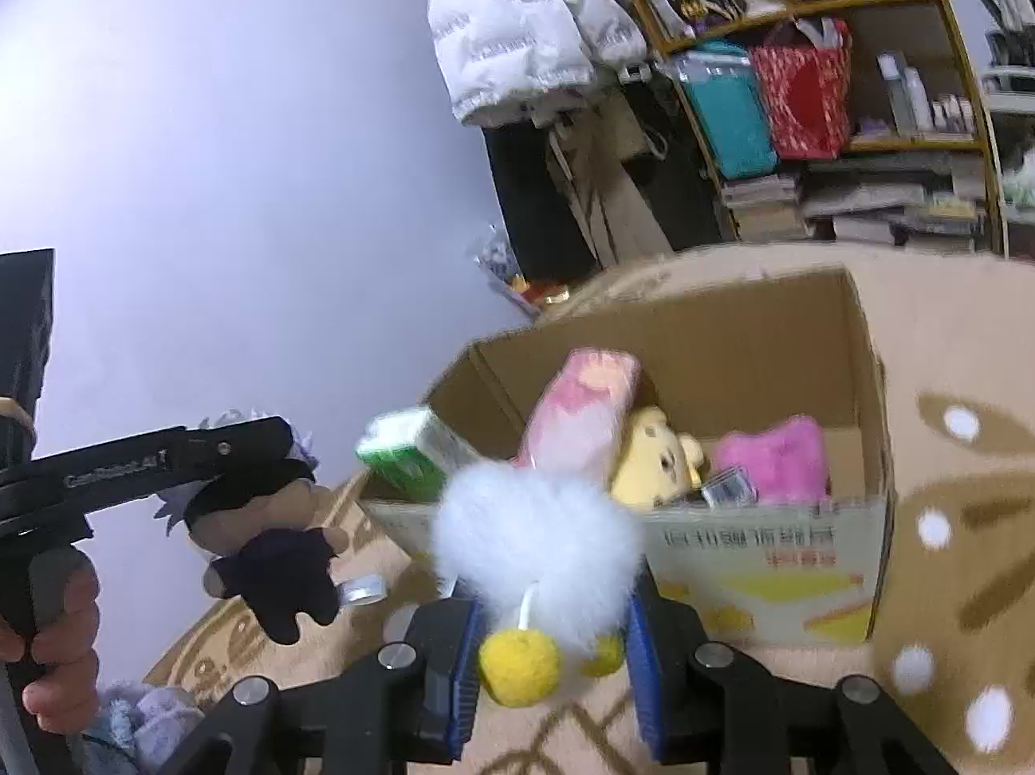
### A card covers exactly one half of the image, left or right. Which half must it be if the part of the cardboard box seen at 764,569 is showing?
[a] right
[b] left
[b] left

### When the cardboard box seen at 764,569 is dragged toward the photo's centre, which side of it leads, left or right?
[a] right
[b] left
[b] left

